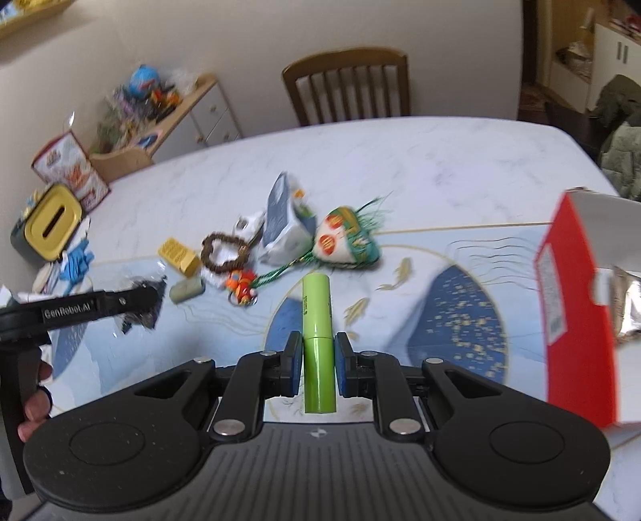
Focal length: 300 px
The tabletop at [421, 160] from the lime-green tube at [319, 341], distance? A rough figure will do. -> About 385 mm
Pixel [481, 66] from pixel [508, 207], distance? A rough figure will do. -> About 997 mm
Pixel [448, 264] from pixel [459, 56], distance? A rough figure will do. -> About 1076 mm
